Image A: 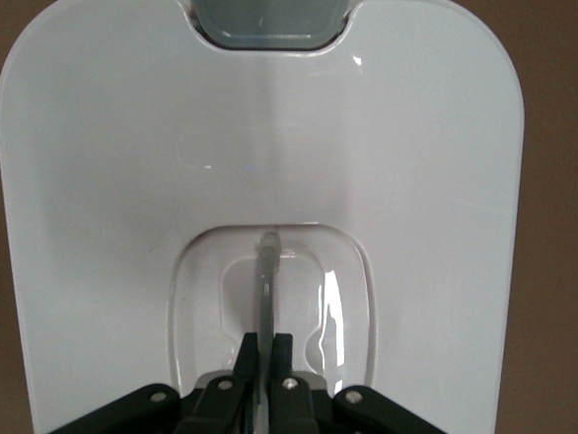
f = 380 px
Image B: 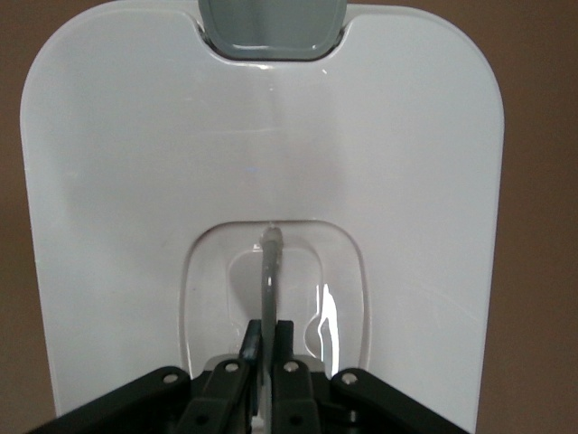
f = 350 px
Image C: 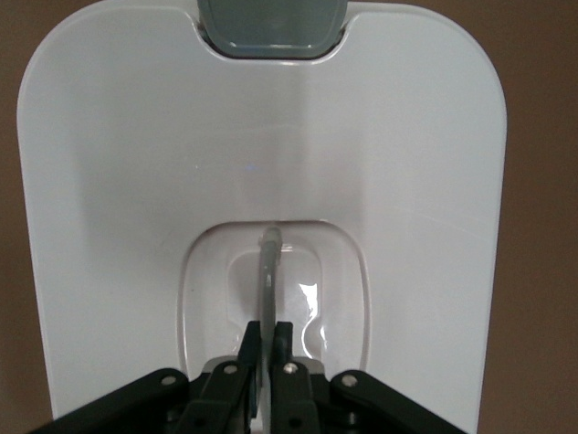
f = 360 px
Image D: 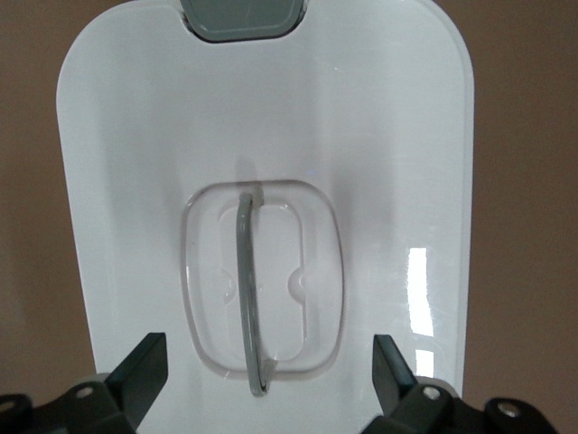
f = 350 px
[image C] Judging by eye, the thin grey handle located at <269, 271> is 159 mm from the camera.
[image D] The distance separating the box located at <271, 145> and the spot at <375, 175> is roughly 58 mm.
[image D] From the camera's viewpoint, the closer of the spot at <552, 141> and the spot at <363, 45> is the spot at <363, 45>.
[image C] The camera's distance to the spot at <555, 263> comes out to 380 mm.
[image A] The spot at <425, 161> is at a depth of 183 mm.
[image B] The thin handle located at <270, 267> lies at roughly 162 mm from the camera.
